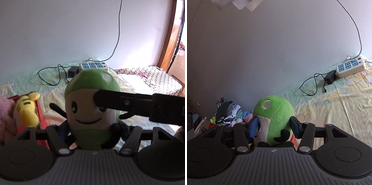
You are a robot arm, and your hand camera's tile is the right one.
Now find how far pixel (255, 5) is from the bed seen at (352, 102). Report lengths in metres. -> Roughly 0.608 metres
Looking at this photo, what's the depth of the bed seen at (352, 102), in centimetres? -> Roughly 32.0 centimetres
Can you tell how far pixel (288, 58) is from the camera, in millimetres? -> Roughly 696 millimetres
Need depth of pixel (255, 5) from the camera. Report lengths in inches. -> Roughly 15.4 inches
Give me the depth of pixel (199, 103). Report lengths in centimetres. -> Roughly 146.9 centimetres
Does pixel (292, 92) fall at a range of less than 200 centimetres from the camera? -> Yes
